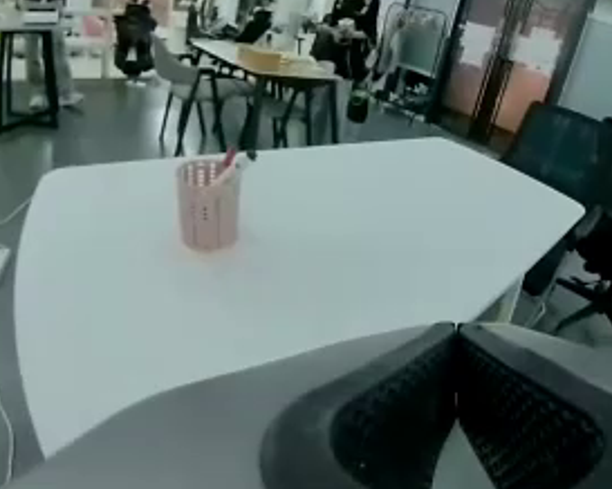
the spot at [283, 196] distance from viewpoint: 0.67 metres
the spot at [317, 111] distance from viewpoint: 2.25 metres
the spot at [559, 131] distance from viewpoint: 1.14 metres
the spot at [456, 25] distance from viewpoint: 3.48 metres
the spot at [424, 308] distance from viewpoint: 0.45 metres
the spot at [440, 238] distance from viewpoint: 0.60 metres
